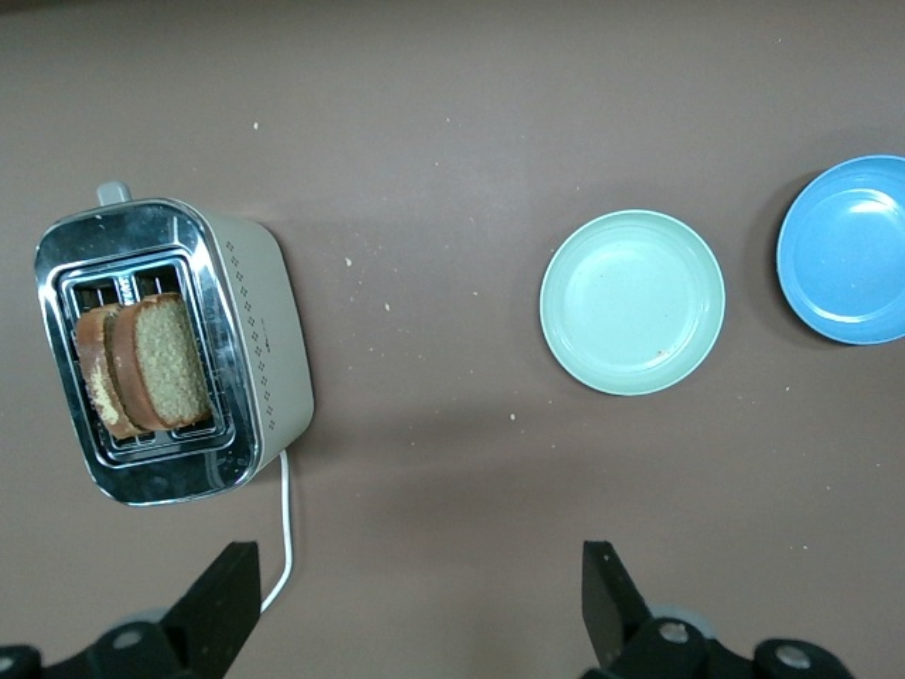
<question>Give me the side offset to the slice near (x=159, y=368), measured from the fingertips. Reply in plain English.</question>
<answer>Relative to the jaws, the side-to-side position of the slice near (x=159, y=368) is 21.8 centimetres to the left.</answer>
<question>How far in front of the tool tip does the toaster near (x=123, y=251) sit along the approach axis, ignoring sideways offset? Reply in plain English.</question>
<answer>Moving straight along its axis, the tool tip reaches the level of the toaster near (x=123, y=251) after 27.8 centimetres.</answer>
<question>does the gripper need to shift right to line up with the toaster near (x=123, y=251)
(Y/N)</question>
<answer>N</answer>
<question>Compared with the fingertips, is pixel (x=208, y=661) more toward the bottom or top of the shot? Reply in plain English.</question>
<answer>Pixel (x=208, y=661) is nearer the bottom of the shot than the fingertips.</answer>
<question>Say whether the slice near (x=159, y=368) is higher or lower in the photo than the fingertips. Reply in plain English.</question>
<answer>In the photo, the slice near (x=159, y=368) appears higher than the fingertips.</answer>
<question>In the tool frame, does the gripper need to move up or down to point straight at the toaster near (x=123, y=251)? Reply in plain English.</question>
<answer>In the gripper's own frame, the vertical direction toward the toaster near (x=123, y=251) is up.</answer>
